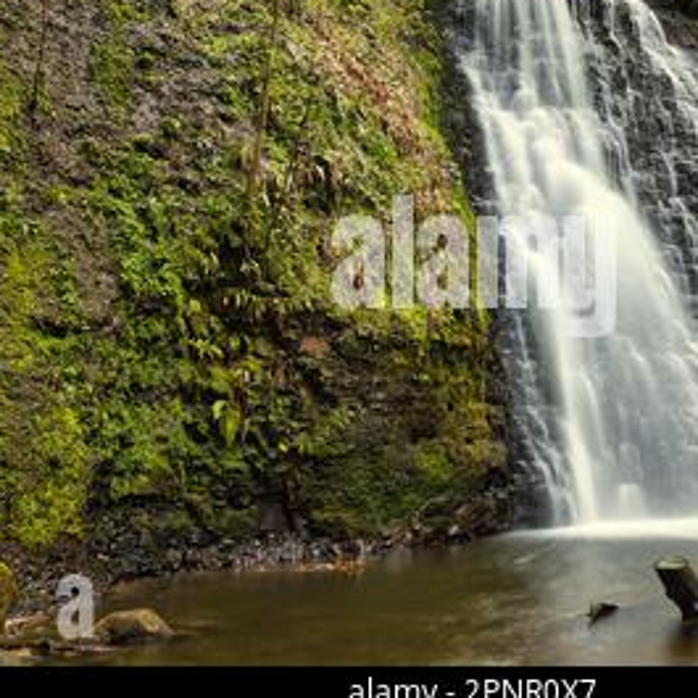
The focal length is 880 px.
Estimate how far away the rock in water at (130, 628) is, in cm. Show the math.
Opposite edges: (95, 633), (170, 625)
True span ≈ 36.7 cm
Span in pixels = sqrt((170 - 95)^2 + (633 - 625)^2) = 75 px
Distance from the camera = focal length * true span / span in pixels = 880 * 36.7 / 75 = 430.6 cm
